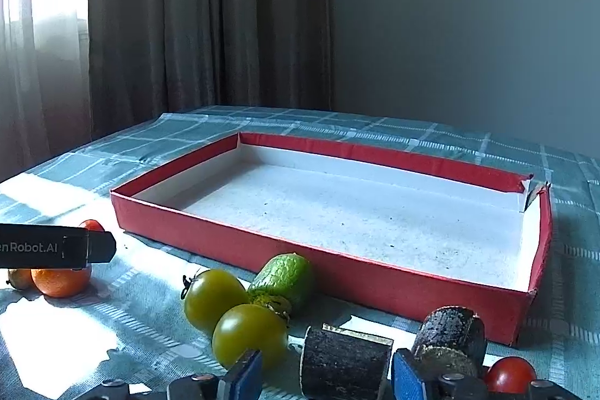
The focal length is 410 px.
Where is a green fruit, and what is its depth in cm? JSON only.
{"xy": [215, 291], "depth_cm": 20.0}
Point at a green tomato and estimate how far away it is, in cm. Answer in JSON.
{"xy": [248, 325], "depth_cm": 17.7}
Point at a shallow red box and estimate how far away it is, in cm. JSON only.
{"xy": [399, 233], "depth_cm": 30.4}
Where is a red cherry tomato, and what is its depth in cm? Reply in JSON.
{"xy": [511, 374], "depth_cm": 15.3}
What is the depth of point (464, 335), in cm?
16.7
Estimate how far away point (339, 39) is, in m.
1.26
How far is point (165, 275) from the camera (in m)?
0.26
